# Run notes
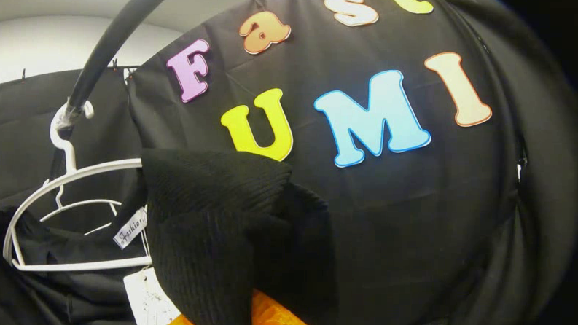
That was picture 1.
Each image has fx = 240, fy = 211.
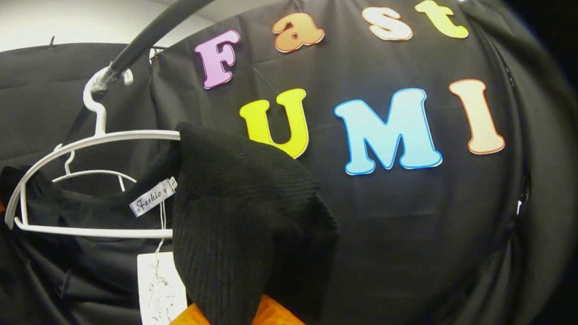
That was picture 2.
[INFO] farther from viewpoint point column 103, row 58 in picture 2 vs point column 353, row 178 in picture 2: point column 103, row 58 in picture 2
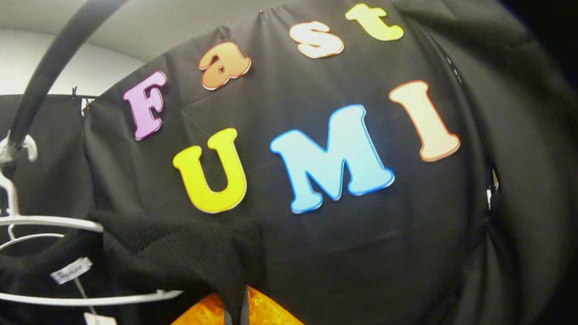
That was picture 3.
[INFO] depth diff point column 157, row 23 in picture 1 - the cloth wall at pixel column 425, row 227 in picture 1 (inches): 46
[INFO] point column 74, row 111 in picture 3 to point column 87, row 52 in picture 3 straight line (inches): 53
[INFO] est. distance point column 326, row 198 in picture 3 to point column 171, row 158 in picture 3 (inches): 27
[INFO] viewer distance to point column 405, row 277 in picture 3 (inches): 26
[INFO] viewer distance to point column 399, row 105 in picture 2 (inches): 31
